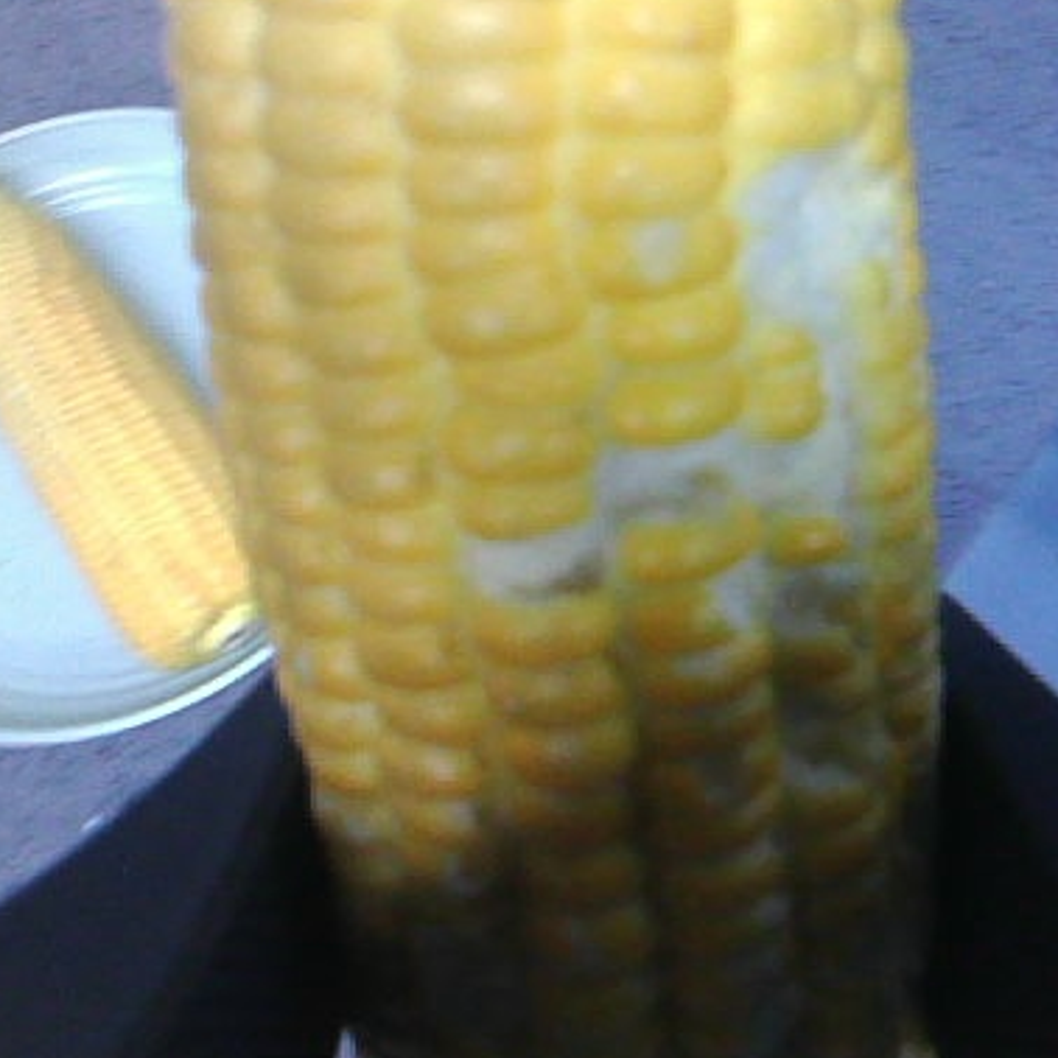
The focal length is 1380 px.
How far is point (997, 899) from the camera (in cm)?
8.9
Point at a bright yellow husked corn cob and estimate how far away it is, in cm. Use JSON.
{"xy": [538, 43], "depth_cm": 7.5}
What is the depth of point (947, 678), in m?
0.101
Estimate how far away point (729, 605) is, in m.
0.084
